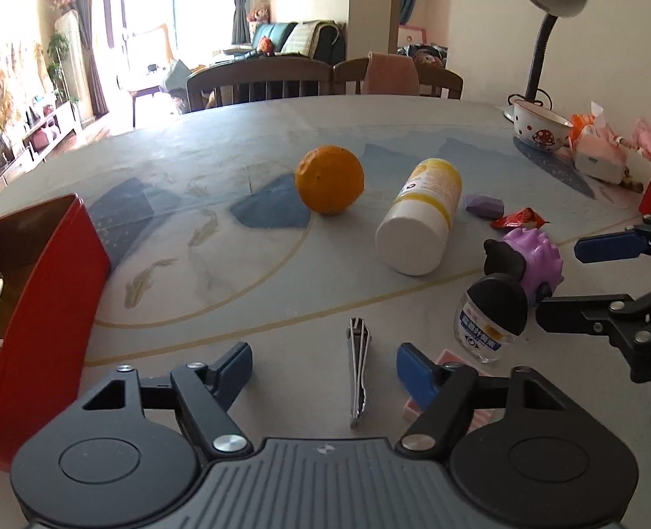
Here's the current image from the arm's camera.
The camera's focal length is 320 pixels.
[request] Is pixel <448, 223> more distant from the camera than 8 centimetres? (Y/N)
[reply] Y
[request] Please report the distance between the lens and pixel <399, 234>. [centimeters] A rough figure will do. Write numbers in words.
[reply] nineteen centimetres
[request] please estimate depth for pixel <586, 241>
[centimeters] A rough figure will do. Write numbers in words.
[reply] sixteen centimetres
[request] How far off is pixel <448, 223> from pixel <279, 290>? [centimeters] A rough figure will do. Write numbers in words.
[reply] twelve centimetres
[request] Depth to pixel <201, 180>, please. [centimeters] A rough figure will do. Write numbers in words.
[reply] thirty-one centimetres
[request] How far off is pixel <437, 245> from whoever took this picture? [centimeters] A rough figure will do. Write numbers in words.
[reply] nineteen centimetres
[request] does the camera sit more than 8.6 centimetres from pixel <279, 290>
(Y/N)
[reply] Y
